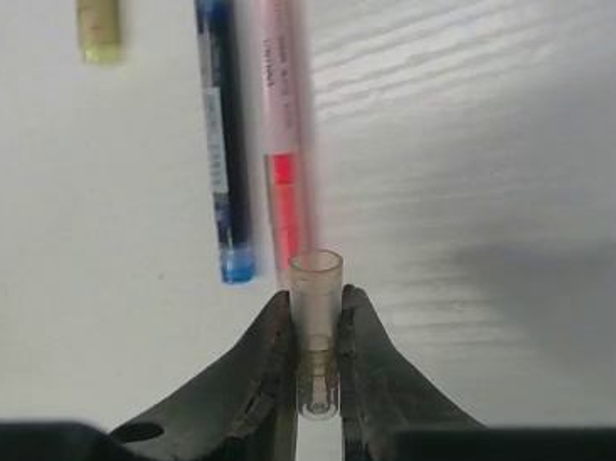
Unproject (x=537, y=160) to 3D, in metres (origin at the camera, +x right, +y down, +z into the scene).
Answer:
(0.053, -0.016, 0.150)

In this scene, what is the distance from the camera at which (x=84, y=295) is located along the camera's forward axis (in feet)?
0.803

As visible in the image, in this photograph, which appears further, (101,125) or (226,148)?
(101,125)

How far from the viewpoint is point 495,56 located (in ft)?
0.488

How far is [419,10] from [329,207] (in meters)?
0.057

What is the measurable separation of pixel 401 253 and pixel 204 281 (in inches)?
2.74

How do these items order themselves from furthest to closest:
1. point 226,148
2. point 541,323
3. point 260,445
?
1. point 226,148
2. point 541,323
3. point 260,445

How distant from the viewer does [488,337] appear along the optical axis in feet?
0.547

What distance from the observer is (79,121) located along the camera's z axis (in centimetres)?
22.4

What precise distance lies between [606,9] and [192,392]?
112mm

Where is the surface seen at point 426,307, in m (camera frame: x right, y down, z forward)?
(0.031, 0.020, 0.174)

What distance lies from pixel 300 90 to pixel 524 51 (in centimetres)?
5.9

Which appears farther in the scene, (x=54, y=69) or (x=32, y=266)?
(x=32, y=266)

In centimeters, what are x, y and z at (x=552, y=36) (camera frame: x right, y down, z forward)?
(5.3, -4.2, 14.1)

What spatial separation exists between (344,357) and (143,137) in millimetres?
132

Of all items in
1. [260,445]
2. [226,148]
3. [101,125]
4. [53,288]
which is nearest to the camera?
[260,445]

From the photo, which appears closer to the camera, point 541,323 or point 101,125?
point 541,323

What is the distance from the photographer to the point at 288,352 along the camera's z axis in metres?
0.106

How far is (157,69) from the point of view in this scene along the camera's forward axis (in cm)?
20.1

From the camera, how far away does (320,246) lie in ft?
0.611

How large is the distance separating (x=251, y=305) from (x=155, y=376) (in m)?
0.055

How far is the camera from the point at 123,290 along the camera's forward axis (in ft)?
0.765

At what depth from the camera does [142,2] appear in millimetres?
198
